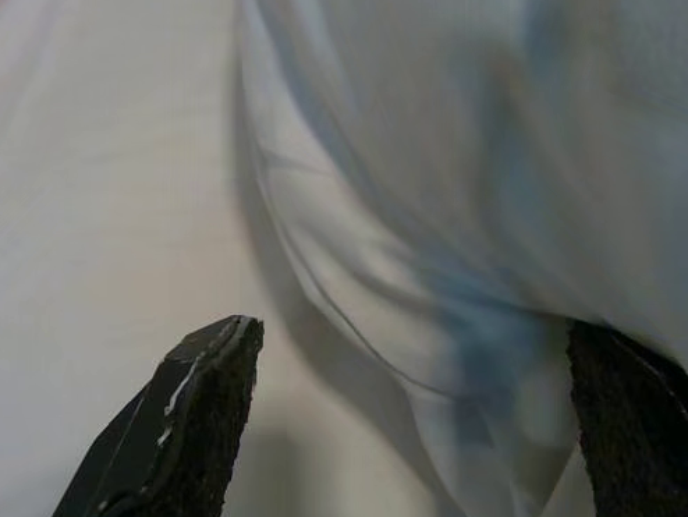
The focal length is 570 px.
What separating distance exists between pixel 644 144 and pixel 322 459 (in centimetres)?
13.2

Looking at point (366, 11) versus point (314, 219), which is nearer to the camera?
point (366, 11)

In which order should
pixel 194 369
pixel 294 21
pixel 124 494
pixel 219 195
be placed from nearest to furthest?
pixel 124 494 → pixel 194 369 → pixel 294 21 → pixel 219 195

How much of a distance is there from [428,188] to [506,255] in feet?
0.055

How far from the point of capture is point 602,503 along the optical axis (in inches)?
3.57

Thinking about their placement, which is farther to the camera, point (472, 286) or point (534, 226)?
point (472, 286)

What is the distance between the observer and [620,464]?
0.273 ft

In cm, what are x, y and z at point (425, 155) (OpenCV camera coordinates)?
(1.3, -1.6, 9.0)

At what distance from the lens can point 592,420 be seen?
9.4 cm

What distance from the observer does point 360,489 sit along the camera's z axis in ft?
0.523

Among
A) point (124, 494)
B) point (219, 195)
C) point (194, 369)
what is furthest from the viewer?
point (219, 195)

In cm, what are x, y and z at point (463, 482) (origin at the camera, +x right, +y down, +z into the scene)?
(2.8, 5.3, 13.3)

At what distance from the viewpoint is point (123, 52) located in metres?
0.286

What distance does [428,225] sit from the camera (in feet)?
0.333

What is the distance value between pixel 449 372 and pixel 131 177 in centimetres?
17.6

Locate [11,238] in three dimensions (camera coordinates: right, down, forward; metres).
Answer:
(-0.136, -0.008, 0.227)

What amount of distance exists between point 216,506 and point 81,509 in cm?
2.8

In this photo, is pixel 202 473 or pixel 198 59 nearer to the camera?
pixel 202 473

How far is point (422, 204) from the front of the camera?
9.9 centimetres

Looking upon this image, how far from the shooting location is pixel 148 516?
0.066 meters

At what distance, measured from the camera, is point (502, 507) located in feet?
0.420

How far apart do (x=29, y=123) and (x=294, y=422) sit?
201 mm

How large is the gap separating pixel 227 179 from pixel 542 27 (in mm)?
180
